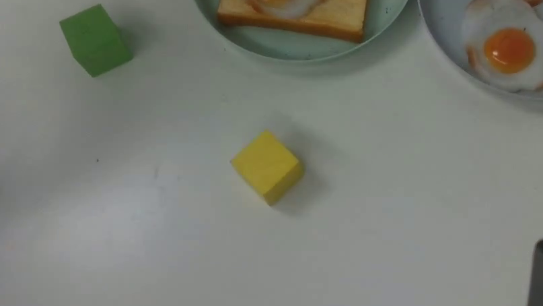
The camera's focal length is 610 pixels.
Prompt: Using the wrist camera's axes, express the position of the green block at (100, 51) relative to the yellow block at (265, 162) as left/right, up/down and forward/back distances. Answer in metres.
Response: Left by 0.128 metres, up by 0.082 metres and forward by 0.038 metres.

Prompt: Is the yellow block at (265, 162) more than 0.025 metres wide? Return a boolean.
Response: True

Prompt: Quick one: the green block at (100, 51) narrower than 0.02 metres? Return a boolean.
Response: False

